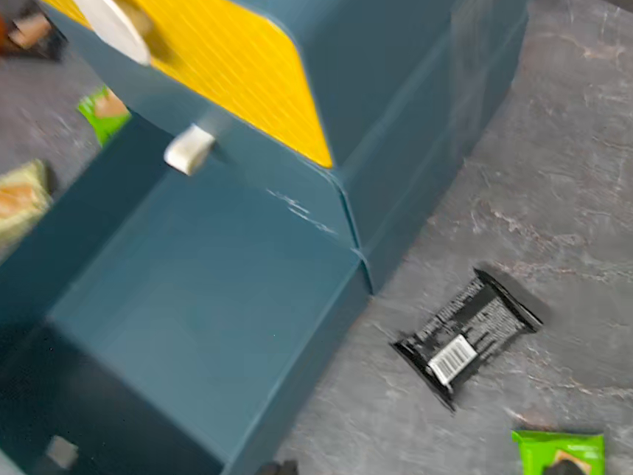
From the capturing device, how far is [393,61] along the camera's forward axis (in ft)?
0.608

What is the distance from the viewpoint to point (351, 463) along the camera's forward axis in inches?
11.83

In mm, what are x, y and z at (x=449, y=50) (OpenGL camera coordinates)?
(64, 83, -223)

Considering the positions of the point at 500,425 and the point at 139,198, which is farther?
the point at 139,198

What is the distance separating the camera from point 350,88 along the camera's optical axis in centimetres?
16.8

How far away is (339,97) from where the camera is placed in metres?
0.166

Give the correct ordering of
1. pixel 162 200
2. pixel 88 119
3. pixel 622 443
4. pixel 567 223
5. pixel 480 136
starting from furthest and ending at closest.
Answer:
pixel 88 119 > pixel 162 200 > pixel 480 136 > pixel 567 223 > pixel 622 443

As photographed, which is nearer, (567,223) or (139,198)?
(567,223)

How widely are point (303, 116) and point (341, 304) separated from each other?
13.9 cm

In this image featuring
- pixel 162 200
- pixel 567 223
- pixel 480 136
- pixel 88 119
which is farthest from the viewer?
pixel 88 119

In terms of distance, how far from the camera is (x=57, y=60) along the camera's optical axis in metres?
0.483

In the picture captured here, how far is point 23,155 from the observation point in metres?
0.446

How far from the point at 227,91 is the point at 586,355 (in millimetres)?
253

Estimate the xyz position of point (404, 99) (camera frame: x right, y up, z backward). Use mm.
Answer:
(39, 56, -209)

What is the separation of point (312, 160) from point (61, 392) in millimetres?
252

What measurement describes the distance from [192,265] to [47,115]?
0.198 m

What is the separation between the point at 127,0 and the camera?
0.620 feet

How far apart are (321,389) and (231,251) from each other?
111mm

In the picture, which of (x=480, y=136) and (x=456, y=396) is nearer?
(x=456, y=396)

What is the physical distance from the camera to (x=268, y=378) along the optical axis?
32.6cm

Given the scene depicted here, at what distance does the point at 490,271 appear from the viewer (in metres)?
0.322

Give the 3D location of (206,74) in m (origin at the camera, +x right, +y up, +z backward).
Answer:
(-0.040, 0.058, -0.198)

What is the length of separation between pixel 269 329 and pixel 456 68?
19.3cm
